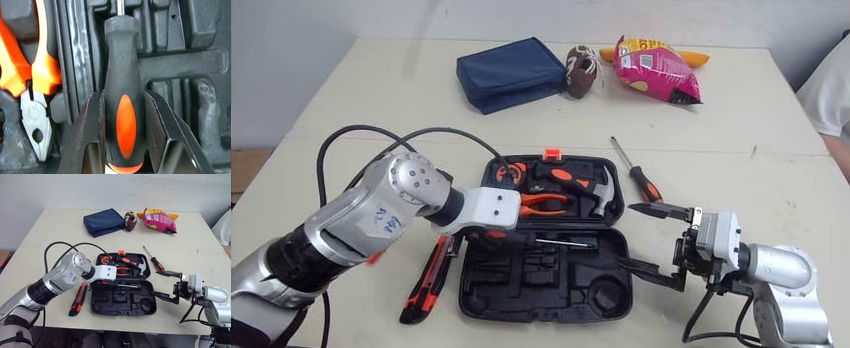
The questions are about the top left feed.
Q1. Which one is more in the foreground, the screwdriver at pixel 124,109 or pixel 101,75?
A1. the screwdriver at pixel 124,109

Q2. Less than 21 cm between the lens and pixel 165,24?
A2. yes

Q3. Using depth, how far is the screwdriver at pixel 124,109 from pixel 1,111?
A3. approx. 11.8 cm

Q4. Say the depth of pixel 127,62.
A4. approx. 8.8 cm

